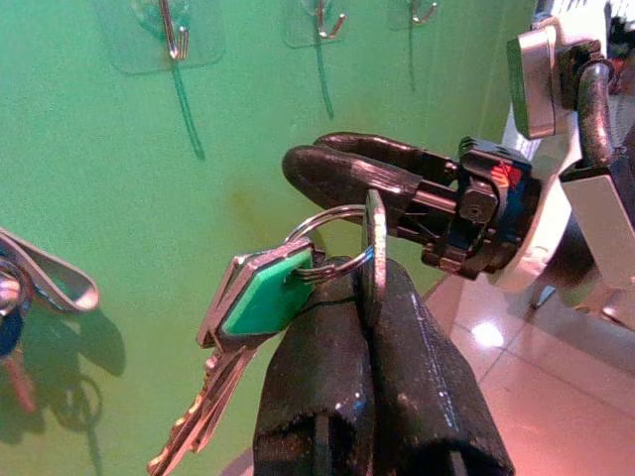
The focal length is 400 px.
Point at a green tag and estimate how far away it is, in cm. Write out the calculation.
Location: (274, 297)
Edge pixels: (249, 335), (305, 250)
Span in pixels = sqrt((305 - 249)^2 + (335 - 250)^2) = 102 px
Real span ≈ 2.1 cm
Distance from the camera = focal length * real span / span in pixels = 400 * 2.1 / 102 = 8.2 cm
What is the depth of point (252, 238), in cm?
25.1
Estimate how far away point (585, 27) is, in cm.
12.7
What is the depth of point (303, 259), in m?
0.083
